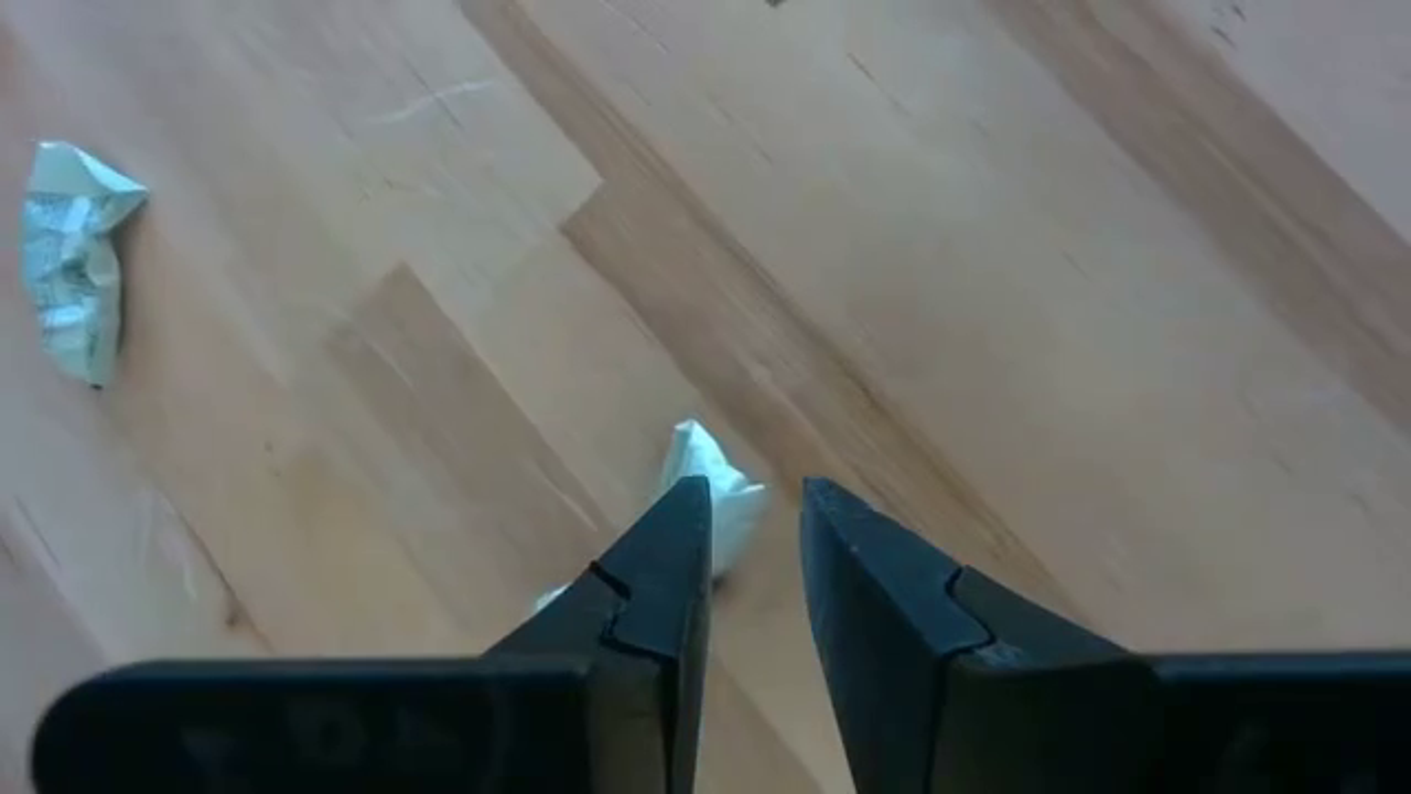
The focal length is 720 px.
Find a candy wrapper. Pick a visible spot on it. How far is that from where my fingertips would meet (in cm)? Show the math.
Where the fingertips would meet: at (770, 514), depth ≈ 10.9 cm
Candy wrapper: at (80, 197), depth ≈ 16.4 cm
Ahead = object depth - fingertip depth = 16.4 - 10.9 = 5.5 cm
Right of the fingertips ≈ -15.4 cm
Down from the fingertips ≈ -6.3 cm
Total distance = √(ahead² + right² + down²) = √(5.5² + (-15.4)² + (-6.3)²) = 17.5 cm
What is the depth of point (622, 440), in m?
0.139
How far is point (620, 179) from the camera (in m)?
0.136
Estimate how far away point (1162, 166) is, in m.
0.112
